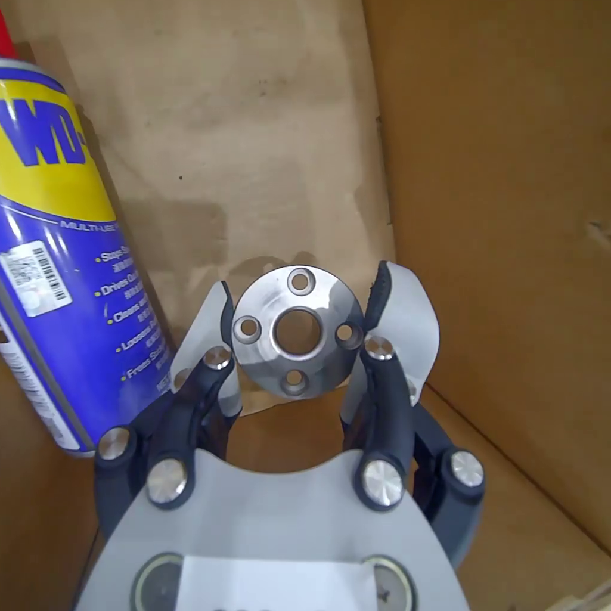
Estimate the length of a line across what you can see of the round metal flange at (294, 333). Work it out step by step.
True size: about 5.2 cm
Edges: (275, 394), (316, 267)
Size in the image = sqrt((316 - 275)^2 + (394 - 267)^2) = 133 px
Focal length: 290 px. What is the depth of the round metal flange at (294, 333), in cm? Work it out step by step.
Depth = focal length * true size / size in the image = 290 * 5.2 / 133 = 11.3 cm
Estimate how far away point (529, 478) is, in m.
0.128
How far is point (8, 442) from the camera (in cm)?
11.1
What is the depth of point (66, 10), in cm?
12.3
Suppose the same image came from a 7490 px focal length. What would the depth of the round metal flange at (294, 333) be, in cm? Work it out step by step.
Depth = focal length * true size / size in the image = 7490 * 5.2 / 133 = 292.8 cm
